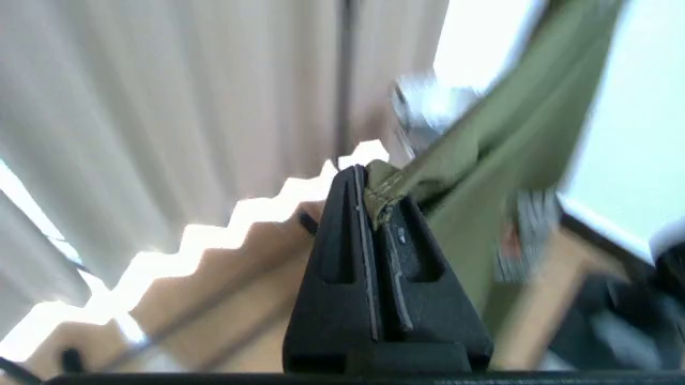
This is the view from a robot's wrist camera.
Guess how far the point at (229, 135) is from the lens. Write numbers in words.
Nine hundred forty-three millimetres
Between the point at (153, 296) and the point at (473, 63), what's closest to the camera?
The point at (153, 296)
The point at (371, 46) — depth? Write numbers in words.
One thousand sixty-four millimetres
Is distance camera to the point at (571, 279) smaller than 2000 millimetres? Yes or no?
Yes
Estimate how far from the lens the point at (568, 245) is. Write numbers in words.
One thousand two hundred forty millimetres
Depth to the point at (259, 239), please. Write numbers in words.
One thousand one hundred seventy-two millimetres
Report the point-to-point distance between the point at (568, 245) and the point at (259, 239). Write numbers in words.
One thousand ninety-six millimetres
